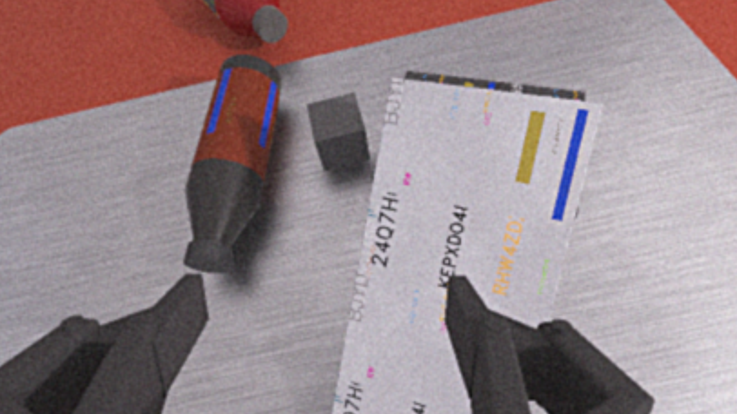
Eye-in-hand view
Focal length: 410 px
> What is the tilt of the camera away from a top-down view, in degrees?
29°
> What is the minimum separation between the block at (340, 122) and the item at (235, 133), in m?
0.030 m
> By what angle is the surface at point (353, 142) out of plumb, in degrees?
1°
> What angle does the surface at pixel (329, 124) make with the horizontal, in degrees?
0°
